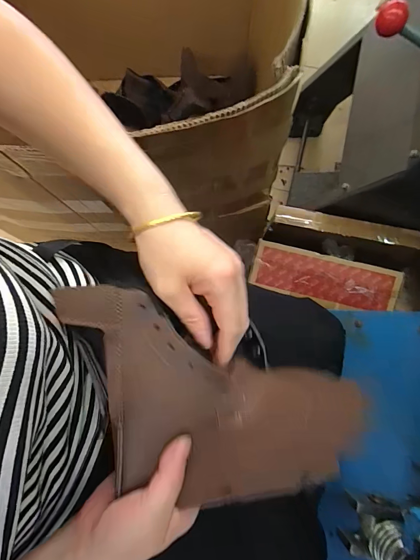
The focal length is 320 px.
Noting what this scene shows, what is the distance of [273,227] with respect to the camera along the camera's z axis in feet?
2.812

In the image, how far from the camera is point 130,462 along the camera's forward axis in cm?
23.8

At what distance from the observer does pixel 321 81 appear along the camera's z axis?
1.002m

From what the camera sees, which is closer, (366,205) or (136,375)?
(136,375)

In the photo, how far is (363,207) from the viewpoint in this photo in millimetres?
718

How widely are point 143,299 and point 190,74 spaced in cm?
115.4

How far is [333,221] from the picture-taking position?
0.713 metres

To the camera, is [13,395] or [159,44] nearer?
[13,395]

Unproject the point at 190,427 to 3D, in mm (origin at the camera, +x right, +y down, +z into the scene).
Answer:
(-15, 115, 244)

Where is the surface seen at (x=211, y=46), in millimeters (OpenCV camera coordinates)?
(7, -765, 1052)

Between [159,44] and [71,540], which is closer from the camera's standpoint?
[71,540]

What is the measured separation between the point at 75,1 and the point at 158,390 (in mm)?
1150

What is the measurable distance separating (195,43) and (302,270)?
85.7cm

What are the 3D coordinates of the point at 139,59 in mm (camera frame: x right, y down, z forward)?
(-236, -740, 1079)

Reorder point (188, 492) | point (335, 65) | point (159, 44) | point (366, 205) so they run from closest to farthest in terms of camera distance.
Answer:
1. point (188, 492)
2. point (366, 205)
3. point (335, 65)
4. point (159, 44)

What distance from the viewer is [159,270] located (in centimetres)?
23.8

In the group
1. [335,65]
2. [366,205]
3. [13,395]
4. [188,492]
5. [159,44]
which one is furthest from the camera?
[159,44]

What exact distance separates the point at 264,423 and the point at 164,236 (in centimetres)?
16.6

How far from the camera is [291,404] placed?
0.873 feet

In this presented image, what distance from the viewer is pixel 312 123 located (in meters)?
1.077

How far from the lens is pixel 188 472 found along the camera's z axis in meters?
0.233

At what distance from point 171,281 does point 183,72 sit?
45.42 inches

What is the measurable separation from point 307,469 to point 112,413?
14.8cm
